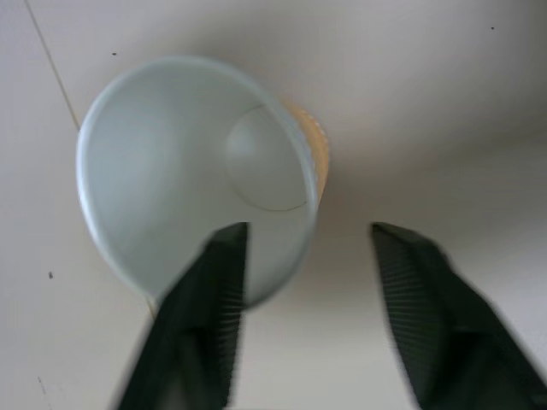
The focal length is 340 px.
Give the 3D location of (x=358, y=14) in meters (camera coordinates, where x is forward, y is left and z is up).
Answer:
(0.149, -0.038, 0.087)

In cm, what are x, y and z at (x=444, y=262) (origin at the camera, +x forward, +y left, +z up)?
(7.4, -3.8, -1.2)

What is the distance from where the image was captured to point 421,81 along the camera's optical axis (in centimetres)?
14.6

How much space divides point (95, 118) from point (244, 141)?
87 mm

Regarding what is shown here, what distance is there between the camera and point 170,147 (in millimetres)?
133

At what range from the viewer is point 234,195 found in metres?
0.178

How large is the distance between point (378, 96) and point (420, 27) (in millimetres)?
32

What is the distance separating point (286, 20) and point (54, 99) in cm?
17.5

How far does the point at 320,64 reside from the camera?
0.159 meters

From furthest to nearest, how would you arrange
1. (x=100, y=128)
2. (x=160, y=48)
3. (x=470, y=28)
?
(x=160, y=48)
(x=470, y=28)
(x=100, y=128)

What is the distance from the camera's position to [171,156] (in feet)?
0.446

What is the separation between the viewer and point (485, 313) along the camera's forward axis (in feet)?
0.221

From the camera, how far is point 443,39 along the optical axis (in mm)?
140

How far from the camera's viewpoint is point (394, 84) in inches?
5.89

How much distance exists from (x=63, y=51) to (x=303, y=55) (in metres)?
0.168

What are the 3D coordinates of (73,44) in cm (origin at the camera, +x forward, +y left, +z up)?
(21.6, 13.0, 10.6)

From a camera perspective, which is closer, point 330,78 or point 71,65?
point 330,78

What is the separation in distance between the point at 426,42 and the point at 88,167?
0.141 metres

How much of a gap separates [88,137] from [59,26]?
182 mm

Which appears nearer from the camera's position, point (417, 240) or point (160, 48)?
point (417, 240)

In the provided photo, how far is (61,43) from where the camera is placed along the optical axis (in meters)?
0.219

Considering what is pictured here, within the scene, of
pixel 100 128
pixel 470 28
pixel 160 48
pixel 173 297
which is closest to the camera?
pixel 173 297

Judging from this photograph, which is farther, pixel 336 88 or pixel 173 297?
pixel 336 88
